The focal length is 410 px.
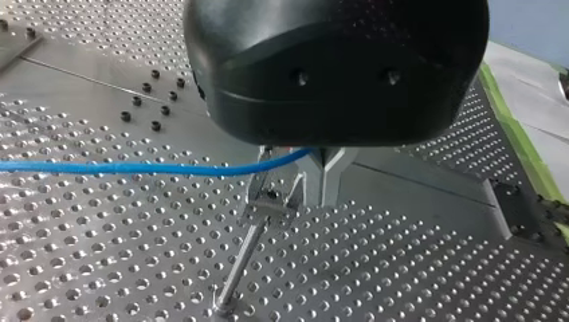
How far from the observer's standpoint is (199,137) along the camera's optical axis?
43.1cm

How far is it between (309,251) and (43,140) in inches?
10.07

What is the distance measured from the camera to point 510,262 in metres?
0.445

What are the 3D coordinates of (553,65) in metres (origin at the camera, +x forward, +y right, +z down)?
(1.096, 0.712, -0.282)

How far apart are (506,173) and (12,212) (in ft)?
1.929

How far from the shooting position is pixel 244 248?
25.4cm

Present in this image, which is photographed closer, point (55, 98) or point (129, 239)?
point (129, 239)

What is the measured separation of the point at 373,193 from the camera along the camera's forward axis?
45.6 cm

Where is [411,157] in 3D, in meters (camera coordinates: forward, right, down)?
(0.536, 0.162, -0.016)

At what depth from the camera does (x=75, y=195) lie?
1.090 ft

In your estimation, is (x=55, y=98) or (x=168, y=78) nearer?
(x=55, y=98)

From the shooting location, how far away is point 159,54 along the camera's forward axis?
1.710ft

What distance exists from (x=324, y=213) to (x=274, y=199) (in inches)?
7.65

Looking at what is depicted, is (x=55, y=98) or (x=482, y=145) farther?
(x=482, y=145)

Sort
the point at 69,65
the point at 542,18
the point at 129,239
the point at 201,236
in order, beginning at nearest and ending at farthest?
1. the point at 129,239
2. the point at 201,236
3. the point at 69,65
4. the point at 542,18

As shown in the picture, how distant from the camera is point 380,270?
377 mm

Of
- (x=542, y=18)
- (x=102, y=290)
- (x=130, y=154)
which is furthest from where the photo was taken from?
(x=542, y=18)

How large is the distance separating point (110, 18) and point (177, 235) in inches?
14.18

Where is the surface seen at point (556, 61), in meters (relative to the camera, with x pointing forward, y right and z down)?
(1.136, 0.746, -0.303)

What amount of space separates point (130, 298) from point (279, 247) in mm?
128

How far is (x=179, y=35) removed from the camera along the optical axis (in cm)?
57.3

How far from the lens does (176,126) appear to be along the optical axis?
0.432m

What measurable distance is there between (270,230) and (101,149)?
0.568 feet
